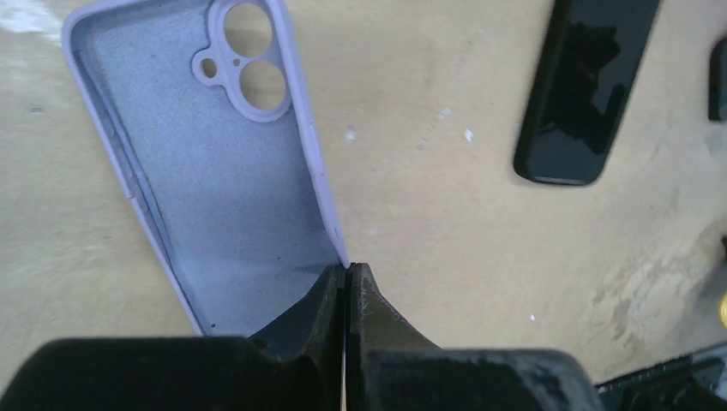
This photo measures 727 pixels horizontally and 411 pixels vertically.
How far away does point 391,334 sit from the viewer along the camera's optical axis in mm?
78

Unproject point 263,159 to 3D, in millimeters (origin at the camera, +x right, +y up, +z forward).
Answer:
(-41, 19, 145)

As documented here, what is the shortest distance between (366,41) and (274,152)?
6.8cm

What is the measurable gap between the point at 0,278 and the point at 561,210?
0.301m

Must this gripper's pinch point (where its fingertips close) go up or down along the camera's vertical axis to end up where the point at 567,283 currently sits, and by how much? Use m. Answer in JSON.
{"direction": "down", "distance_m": 0.034}

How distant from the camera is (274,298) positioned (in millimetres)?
162

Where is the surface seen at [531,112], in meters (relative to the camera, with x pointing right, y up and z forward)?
(0.094, 0.056, 0.213)

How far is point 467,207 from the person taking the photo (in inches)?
8.75

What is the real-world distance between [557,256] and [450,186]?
0.404 feet

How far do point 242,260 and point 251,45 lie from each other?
0.290ft

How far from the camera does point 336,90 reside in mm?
167

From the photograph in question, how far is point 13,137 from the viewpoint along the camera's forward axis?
0.126 metres

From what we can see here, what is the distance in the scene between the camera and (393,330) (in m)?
0.081

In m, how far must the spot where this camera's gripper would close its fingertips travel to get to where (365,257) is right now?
0.055

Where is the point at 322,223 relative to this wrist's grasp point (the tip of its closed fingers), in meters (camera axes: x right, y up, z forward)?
(-0.012, 0.019, 0.006)

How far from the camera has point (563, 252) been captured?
10.87 inches

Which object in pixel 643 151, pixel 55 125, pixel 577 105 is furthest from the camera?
pixel 643 151

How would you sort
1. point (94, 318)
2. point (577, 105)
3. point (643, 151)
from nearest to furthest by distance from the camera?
point (94, 318) → point (577, 105) → point (643, 151)

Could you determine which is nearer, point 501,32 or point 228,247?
point 228,247

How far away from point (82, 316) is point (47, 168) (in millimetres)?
63

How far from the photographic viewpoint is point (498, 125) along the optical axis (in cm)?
21.2

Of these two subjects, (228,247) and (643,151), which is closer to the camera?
(228,247)

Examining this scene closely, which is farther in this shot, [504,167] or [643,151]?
[643,151]

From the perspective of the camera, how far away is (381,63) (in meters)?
0.172

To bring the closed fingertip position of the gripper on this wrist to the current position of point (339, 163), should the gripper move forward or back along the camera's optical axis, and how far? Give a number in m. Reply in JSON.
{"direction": "forward", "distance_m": 0.031}

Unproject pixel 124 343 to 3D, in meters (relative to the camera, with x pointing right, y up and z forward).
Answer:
(-0.022, -0.012, 0.033)

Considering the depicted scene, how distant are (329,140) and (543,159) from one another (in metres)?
0.132
